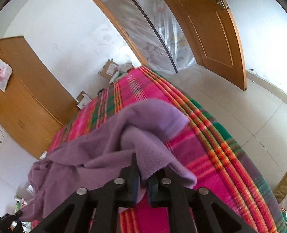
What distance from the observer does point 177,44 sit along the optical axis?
158.8 centimetres

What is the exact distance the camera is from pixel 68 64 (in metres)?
1.183

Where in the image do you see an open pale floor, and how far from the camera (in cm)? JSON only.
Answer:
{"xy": [233, 97], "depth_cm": 96.5}

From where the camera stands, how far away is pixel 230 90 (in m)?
1.041

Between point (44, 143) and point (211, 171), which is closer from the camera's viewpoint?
point (211, 171)

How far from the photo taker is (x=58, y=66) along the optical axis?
1.157 metres

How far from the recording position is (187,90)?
1.421 meters

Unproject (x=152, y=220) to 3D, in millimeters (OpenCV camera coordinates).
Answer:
(12, 125, 106)

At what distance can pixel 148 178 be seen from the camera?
8.6 centimetres

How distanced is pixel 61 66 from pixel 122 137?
1.546 m

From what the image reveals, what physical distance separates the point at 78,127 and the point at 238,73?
137.1 cm

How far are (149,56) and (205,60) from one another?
31.34 inches

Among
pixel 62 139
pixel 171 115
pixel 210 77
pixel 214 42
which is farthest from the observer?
pixel 210 77

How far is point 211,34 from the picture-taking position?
36.27 inches

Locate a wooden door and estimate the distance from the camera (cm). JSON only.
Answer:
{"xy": [217, 35], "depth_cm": 83.9}

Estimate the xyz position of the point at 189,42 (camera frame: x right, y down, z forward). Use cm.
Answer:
(69.3, -113.2, 151.7)

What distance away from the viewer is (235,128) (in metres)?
0.769

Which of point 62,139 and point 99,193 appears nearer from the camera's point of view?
point 99,193

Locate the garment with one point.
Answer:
(108,144)

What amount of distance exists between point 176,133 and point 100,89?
1465mm
